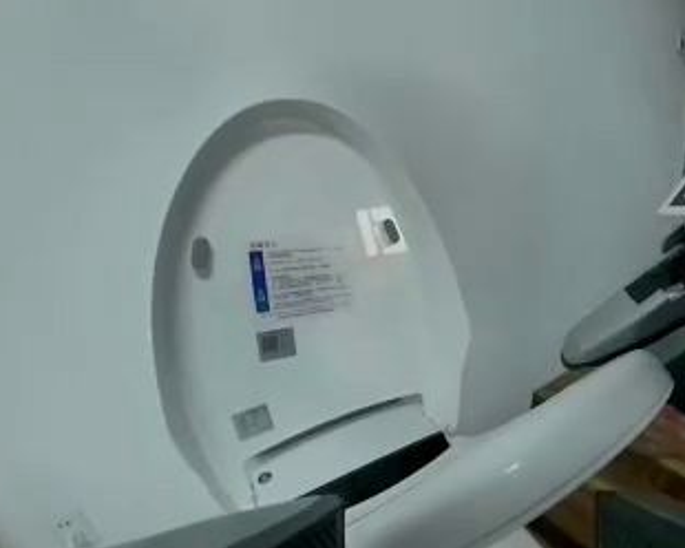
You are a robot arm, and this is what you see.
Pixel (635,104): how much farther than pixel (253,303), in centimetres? about 41.0 cm
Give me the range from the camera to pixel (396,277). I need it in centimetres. about 52.8 cm
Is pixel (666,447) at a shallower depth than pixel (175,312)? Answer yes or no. no
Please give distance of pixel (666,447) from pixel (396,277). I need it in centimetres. about 98.0 cm
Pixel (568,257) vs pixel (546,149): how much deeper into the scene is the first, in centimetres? about 14.2 cm
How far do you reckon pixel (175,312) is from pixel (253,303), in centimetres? about 9.5 cm
